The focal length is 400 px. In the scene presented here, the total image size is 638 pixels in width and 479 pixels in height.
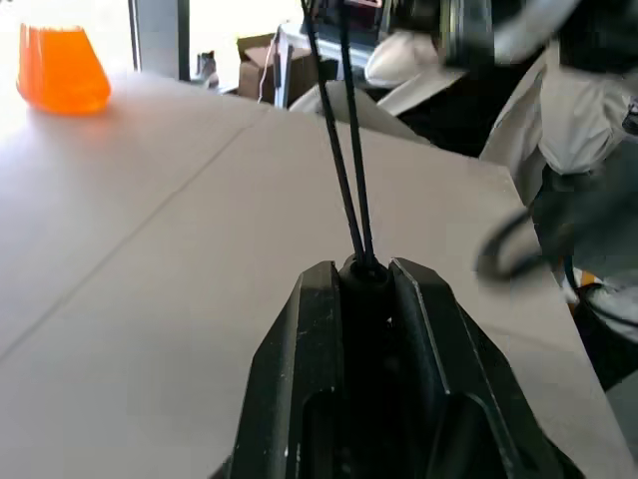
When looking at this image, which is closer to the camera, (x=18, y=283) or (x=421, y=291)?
(x=421, y=291)

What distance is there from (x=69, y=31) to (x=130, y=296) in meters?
0.36

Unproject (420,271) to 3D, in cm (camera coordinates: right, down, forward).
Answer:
(2.2, 0.7, 8.6)

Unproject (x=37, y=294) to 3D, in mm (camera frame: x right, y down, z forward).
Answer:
(-196, 39, 272)

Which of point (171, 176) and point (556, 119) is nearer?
point (171, 176)

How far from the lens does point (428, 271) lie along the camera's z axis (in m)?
0.09

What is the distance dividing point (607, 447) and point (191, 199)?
1.264 feet

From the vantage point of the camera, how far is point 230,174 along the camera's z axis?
45.3 cm

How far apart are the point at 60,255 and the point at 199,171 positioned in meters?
0.18

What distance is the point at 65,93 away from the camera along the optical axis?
476mm

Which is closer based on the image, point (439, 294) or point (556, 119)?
point (439, 294)

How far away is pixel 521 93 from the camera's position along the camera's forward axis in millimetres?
862

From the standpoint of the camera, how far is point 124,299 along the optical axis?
28.4 cm

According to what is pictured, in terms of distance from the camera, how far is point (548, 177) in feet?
2.92

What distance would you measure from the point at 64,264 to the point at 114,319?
0.228 feet

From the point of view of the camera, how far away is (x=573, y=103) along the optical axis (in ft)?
2.56

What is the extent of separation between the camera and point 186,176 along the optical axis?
1.416 feet

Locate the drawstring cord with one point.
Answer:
(345, 192)
